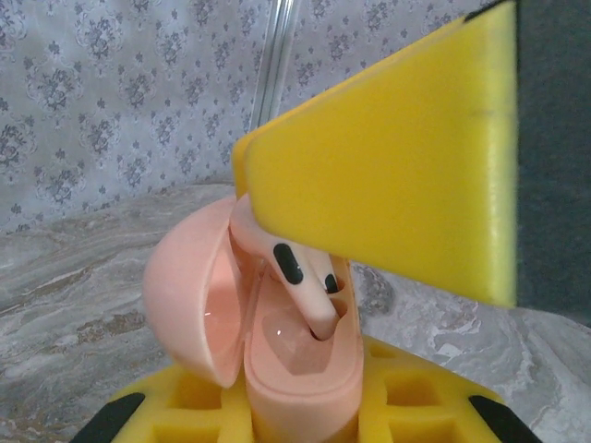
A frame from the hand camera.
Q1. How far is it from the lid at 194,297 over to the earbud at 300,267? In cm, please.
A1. ~1.9 cm

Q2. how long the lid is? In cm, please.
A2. ~2.9 cm

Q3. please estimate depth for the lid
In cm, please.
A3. ~5.3 cm

